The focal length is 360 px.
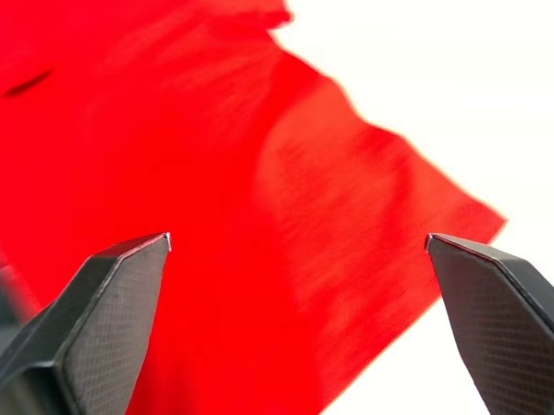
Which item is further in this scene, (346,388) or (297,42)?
(297,42)

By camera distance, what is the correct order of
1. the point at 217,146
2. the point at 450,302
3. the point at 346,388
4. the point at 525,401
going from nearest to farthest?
1. the point at 525,401
2. the point at 450,302
3. the point at 346,388
4. the point at 217,146

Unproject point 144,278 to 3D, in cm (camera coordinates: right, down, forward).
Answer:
(-3.0, 1.6, 8.3)

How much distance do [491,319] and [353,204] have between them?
15.3cm

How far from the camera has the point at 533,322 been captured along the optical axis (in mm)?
61

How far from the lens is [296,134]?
25.2cm

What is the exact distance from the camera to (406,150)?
25.1 cm

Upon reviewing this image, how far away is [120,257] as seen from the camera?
0.073m

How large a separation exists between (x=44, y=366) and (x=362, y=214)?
189 mm

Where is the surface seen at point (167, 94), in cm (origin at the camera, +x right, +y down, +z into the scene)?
(-8.0, -8.3, 26.9)

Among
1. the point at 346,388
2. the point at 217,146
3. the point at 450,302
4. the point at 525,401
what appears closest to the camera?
the point at 525,401

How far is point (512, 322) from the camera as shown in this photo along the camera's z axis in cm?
6.6

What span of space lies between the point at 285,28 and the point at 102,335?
31.8 cm

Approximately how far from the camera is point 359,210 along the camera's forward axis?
0.727 ft

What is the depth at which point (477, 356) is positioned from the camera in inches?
3.05

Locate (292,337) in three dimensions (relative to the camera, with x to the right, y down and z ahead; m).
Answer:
(0.008, 0.066, 0.183)

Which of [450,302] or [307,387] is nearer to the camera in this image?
[450,302]

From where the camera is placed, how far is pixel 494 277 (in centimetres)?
7.1

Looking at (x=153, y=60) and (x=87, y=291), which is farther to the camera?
(x=153, y=60)

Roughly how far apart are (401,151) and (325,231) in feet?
0.282

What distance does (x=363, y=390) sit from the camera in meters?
0.169
